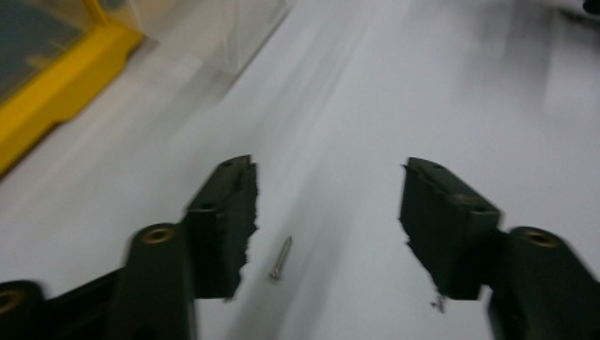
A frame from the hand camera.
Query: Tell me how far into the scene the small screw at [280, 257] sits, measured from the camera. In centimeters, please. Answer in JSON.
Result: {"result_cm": 16.8}
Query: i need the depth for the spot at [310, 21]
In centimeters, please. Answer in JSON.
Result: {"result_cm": 25.7}
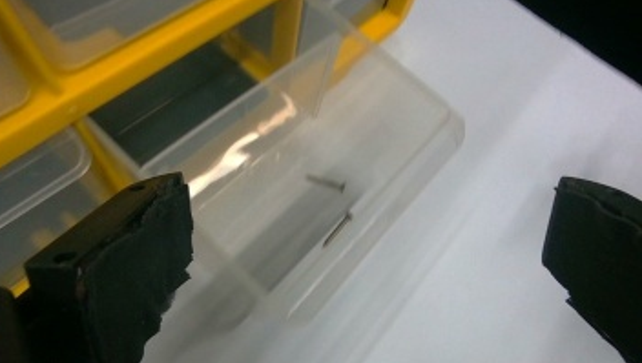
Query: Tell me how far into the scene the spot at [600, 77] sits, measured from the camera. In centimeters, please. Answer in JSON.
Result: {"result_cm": 35.9}
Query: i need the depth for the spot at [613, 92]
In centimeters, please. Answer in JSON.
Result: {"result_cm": 35.3}
